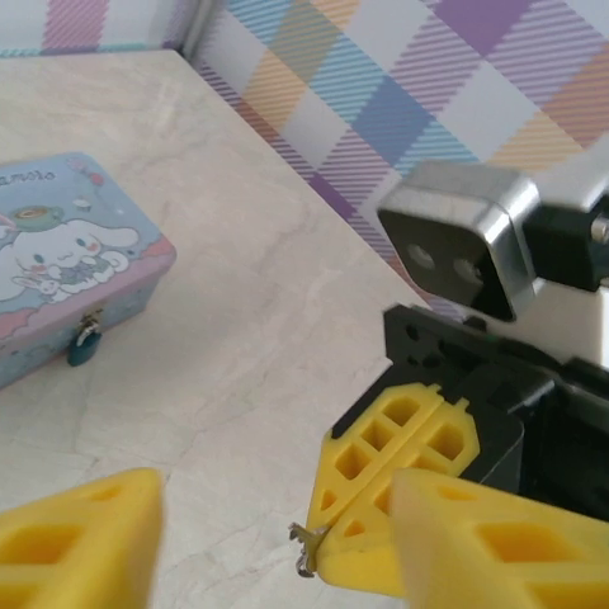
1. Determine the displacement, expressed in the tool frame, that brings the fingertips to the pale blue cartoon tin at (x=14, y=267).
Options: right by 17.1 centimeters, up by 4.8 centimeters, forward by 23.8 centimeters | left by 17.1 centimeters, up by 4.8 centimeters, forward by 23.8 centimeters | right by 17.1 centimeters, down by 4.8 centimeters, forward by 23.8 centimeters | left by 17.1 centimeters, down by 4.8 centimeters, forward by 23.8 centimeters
left by 17.1 centimeters, down by 4.8 centimeters, forward by 23.8 centimeters
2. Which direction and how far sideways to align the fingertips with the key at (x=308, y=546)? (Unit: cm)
right by 1.0 centimeters
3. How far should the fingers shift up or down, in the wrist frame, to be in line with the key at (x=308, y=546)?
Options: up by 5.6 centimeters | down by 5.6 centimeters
down by 5.6 centimeters
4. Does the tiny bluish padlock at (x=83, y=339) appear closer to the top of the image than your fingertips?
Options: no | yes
yes
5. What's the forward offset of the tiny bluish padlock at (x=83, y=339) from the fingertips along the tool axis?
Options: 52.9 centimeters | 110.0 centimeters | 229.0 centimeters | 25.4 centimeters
25.4 centimeters
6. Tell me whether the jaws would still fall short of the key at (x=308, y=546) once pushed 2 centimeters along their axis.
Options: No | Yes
Yes
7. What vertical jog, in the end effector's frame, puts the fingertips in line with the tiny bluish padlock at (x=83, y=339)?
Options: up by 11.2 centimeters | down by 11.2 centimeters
down by 11.2 centimeters
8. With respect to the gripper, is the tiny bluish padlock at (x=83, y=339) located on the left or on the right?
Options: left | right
left
